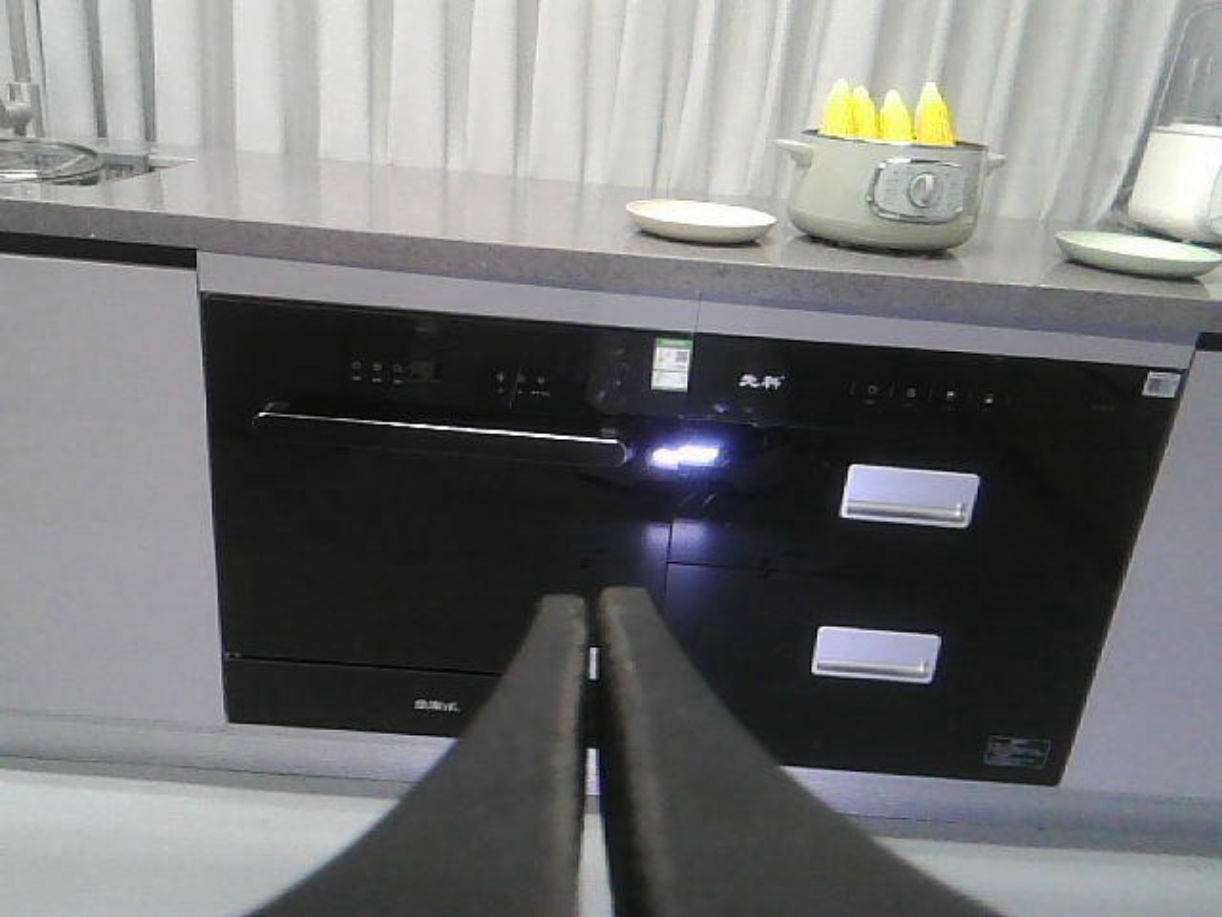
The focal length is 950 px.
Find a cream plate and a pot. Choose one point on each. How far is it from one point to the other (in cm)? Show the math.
Cream plate: at (728, 228), depth: about 115.2 cm
Pot: at (902, 195), depth: about 114.9 cm
Offset in the image plane: about 21.2 cm
Depth offset = 115.2 - 114.9 = 0.3 cm
Straight-line distance = sqrt(offset in the image plane^2 + depth offset^2) = sqrt(21.2^2 + 0.3^2) = 21.2 cm
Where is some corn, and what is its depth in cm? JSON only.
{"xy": [930, 106], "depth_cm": 127.7}
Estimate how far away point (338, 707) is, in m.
1.317
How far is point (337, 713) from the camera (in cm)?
132.1
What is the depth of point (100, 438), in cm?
117.3
